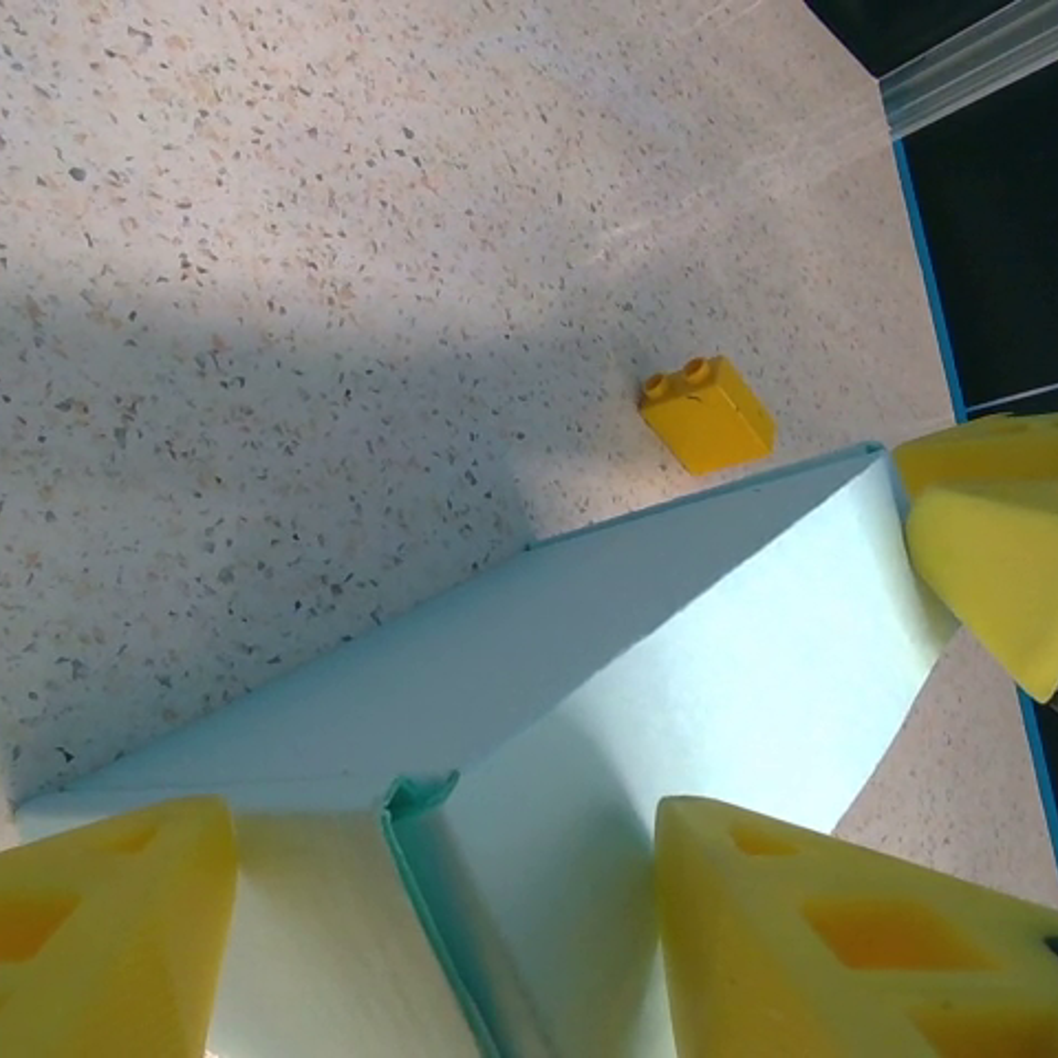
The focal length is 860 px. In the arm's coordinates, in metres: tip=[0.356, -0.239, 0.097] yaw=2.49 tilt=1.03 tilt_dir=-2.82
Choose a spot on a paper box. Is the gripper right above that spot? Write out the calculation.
Paper box: pixel (602, 684)
Going straight down, the gripper lands at: (436, 843)
Offset right in the image ≈ 0.017 m
Offset up in the image ≈ 0.018 m
Image right, in the arm's axes = (cos(yaw), sin(yaw)) = (cos(2.49), sin(2.49)) = (-0.795, 0.606)
Image up, in the arm's axes = (-sin(yaw), cos(yaw)) = (-0.606, -0.795)
Move = offset right × image right + offset up × image up = 0.017 × (-0.795, 0.606) + 0.018 × (-0.606, -0.795) = (-0.024, -0.004) m
Target = tip + move = (0.356, -0.239) + (-0.024, -0.004) = (0.332, -0.243) m
Length of the move = √((-0.024)² + (-0.004)²) = 0.024 m
Lined up (within 0.02 m)? 0.024 ≥ 0.02, so no
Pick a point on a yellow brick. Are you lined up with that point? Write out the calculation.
Yellow brick: pixel (704, 415)
Going straight down, the gripper lands at: (436, 843)
Offset right in the image ≈ 0.187 m
Offset up in the image ≈ 0.135 m
Image right, in the arm's axes = (cos(yaw), sin(yaw)) = (cos(2.49), sin(2.49)) = (-0.795, 0.606)
Image up, in the arm's axes = (-sin(yaw), cos(yaw)) = (-0.606, -0.795)
Move = offset right × image right + offset up × image up = 0.187 × (-0.795, 0.606) + 0.135 × (-0.606, -0.795) = (-0.230, 0.006) m
Target = tip + move = (0.356, -0.239) + (-0.230, 0.006) = (0.126, -0.233) m
Length of the move = √((-0.230)² + 0.006²) = 0.230 m
Lined up (within 0.02 m)? 0.230 ≥ 0.02, so no
